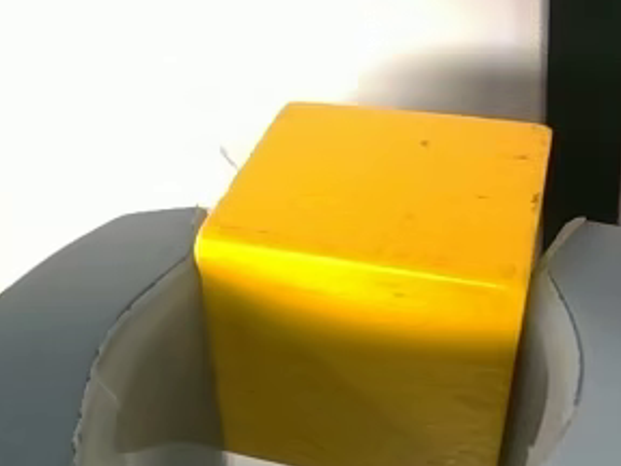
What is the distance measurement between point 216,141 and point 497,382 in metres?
0.132

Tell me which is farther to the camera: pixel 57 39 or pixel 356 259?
pixel 57 39

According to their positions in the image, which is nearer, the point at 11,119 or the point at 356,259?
the point at 356,259

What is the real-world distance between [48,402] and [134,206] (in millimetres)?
155

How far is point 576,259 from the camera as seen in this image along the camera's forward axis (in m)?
0.104

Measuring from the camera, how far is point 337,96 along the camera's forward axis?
0.206 metres

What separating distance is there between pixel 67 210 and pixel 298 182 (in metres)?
0.143

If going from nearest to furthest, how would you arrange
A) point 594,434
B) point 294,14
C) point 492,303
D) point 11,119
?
point 594,434
point 492,303
point 294,14
point 11,119

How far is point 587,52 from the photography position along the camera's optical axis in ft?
0.624

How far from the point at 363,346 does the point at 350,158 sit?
0.029 m

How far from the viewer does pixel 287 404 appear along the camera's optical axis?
115 millimetres

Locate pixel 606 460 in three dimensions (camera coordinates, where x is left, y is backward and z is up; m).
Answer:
(-0.025, -0.072, -0.019)

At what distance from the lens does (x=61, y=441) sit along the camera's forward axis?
7.8 cm

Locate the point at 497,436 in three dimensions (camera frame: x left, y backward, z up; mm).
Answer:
(-23, -108, -26)

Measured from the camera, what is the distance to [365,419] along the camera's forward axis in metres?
0.113

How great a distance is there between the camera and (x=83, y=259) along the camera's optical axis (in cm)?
10.7

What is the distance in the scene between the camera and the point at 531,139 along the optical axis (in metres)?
0.124

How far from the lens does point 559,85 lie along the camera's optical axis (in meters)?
0.195

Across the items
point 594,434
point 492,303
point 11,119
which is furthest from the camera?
point 11,119

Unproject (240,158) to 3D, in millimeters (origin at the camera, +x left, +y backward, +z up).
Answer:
(19, -220, 19)

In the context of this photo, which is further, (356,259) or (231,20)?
(231,20)

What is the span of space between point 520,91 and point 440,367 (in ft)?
0.356
